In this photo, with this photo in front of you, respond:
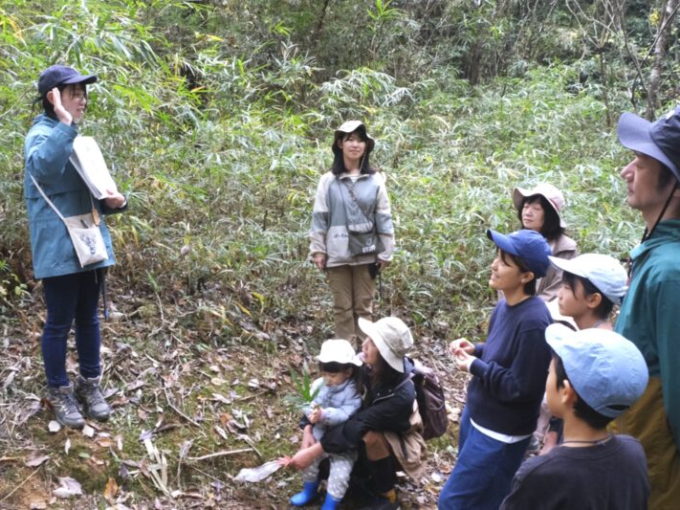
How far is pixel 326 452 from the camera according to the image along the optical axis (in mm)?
3477

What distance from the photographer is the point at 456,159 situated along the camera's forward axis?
8.67 meters

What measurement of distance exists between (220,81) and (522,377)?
6209mm

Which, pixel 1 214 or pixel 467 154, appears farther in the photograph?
pixel 467 154

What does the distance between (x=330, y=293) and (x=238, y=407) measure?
6.11 feet

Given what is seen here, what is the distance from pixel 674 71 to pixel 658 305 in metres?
13.2

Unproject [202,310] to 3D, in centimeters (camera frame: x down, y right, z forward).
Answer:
(45, -111, 479)

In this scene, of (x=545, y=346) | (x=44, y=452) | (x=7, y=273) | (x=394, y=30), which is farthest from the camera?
(x=394, y=30)

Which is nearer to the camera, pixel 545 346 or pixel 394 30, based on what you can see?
pixel 545 346

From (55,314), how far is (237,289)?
6.44 ft

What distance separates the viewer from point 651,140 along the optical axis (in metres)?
2.05

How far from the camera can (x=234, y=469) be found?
12.5 feet

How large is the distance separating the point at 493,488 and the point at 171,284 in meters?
3.28

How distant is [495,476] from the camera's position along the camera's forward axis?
9.03 ft

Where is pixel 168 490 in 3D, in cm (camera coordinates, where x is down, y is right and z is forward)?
(140, -102, 352)

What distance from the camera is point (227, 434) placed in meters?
3.97

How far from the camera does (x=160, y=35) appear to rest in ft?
25.9

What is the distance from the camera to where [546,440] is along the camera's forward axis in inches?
120

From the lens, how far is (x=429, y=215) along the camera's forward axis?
6601 millimetres

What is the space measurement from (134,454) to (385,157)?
5591 mm

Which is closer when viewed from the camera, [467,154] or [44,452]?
[44,452]

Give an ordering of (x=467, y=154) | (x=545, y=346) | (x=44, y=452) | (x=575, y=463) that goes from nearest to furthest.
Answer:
1. (x=575, y=463)
2. (x=545, y=346)
3. (x=44, y=452)
4. (x=467, y=154)

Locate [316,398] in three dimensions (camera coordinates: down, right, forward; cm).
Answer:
(87, -14, 359)
